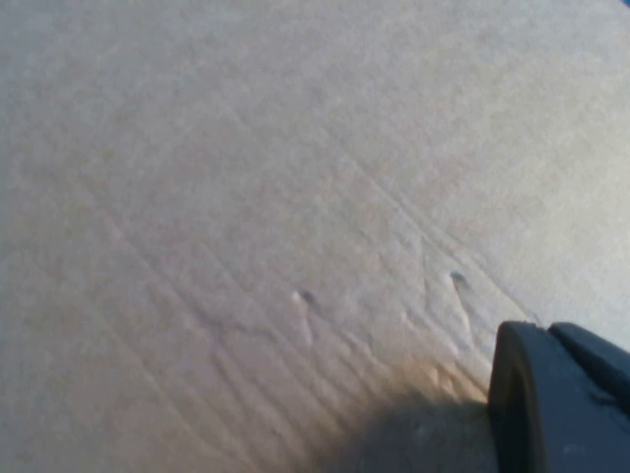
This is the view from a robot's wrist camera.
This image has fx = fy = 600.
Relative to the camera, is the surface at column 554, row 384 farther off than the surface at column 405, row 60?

no

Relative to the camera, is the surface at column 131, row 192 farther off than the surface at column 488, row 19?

no

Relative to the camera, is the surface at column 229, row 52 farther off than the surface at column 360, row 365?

yes

